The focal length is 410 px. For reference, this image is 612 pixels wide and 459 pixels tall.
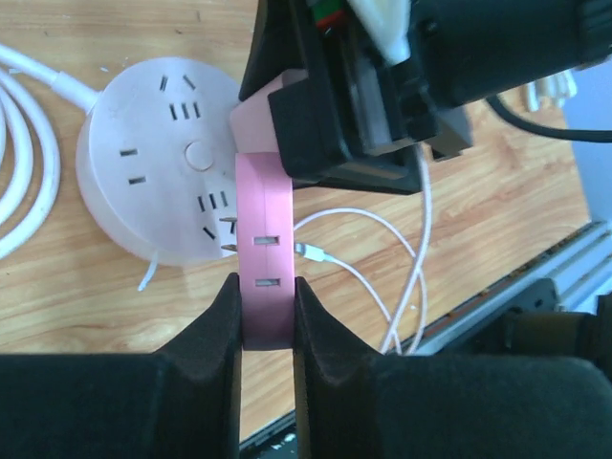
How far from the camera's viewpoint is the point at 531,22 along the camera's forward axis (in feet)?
0.33

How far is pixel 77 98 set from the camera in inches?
7.44

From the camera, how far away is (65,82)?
186mm

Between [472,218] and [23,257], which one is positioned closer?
[23,257]

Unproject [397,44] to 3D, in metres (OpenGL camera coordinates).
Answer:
(0.019, 0.038, -0.087)

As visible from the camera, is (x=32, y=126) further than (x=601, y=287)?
No

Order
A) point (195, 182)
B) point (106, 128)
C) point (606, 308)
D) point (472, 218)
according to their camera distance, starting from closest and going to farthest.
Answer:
1. point (106, 128)
2. point (195, 182)
3. point (606, 308)
4. point (472, 218)

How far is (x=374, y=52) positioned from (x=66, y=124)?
0.16 m

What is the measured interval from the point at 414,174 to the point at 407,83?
0.249 ft

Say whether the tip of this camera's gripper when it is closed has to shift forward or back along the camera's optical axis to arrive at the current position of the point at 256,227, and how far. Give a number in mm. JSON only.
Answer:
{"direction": "back", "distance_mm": 28}

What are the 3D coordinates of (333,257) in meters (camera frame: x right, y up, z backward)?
(0.017, -0.019, -0.276)

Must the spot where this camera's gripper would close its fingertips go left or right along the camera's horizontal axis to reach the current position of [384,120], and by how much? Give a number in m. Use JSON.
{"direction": "right", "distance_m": 0.030}

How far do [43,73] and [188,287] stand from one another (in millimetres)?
124

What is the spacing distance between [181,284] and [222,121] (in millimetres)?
87

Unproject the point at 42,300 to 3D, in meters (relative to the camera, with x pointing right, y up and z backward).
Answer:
(-0.117, -0.032, -0.173)

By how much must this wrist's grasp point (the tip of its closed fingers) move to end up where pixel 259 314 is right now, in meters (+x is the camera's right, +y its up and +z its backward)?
(-0.001, -0.005, 0.027)

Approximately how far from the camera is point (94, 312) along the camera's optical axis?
0.609 feet

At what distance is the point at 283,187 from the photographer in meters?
0.12

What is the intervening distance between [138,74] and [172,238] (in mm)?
76

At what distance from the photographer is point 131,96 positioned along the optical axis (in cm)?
17.8

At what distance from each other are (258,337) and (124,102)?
12.2 cm

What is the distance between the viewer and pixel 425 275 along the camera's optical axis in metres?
0.34

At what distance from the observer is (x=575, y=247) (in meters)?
0.52

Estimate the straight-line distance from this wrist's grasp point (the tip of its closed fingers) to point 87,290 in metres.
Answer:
0.10

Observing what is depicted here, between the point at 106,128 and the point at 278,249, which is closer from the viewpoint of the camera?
the point at 278,249

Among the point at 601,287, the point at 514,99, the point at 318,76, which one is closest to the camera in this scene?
the point at 318,76

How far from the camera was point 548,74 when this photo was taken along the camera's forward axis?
4.45 inches
